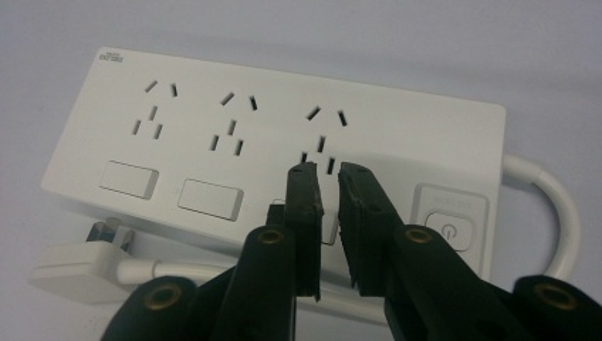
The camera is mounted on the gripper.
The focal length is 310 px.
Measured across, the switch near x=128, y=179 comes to 1.4 cm.
